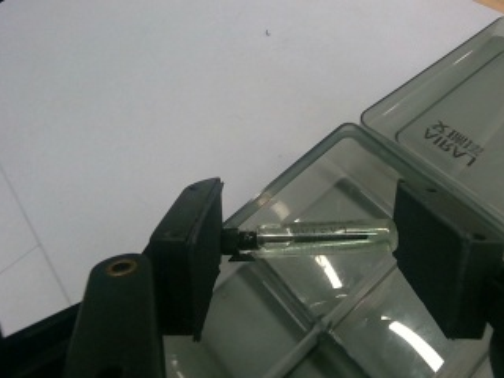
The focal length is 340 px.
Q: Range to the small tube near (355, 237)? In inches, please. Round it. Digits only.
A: 3
